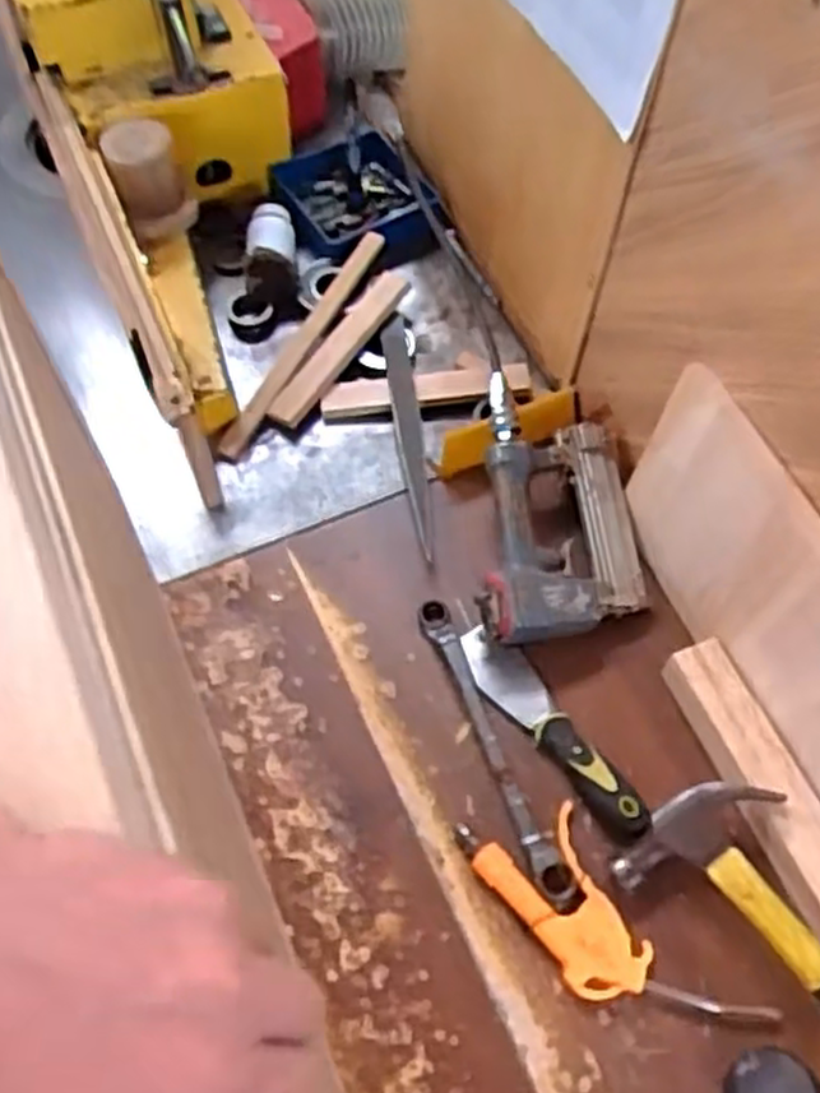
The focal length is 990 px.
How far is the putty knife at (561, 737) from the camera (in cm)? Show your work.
Edge pixels: (467, 631), (638, 839)
True size across the view ≈ 20.9 cm
Size in pixels = √((638 − 467)² + (839 − 631)²) = 269 px
Depth = focal length × true size / size in pixels = 990 × 20.9 / 269 = 76.9 cm
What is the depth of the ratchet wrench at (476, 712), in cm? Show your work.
Edge pixels: (423, 603), (569, 911)
True size across the view ≈ 26.8 cm
Size in pixels = √((569 − 423)² + (911 − 603)²) = 341 px
Depth = focal length × true size / size in pixels = 990 × 26.8 / 341 = 77.8 cm
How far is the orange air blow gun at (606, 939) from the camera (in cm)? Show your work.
Edge pixels: (455, 828), (780, 1022)
True size across the view ≈ 27.4 cm
Size in pixels = √((780 − 455)² + (1022 − 828)²) = 378 px
Depth = focal length × true size / size in pixels = 990 × 27.4 / 378 = 71.8 cm
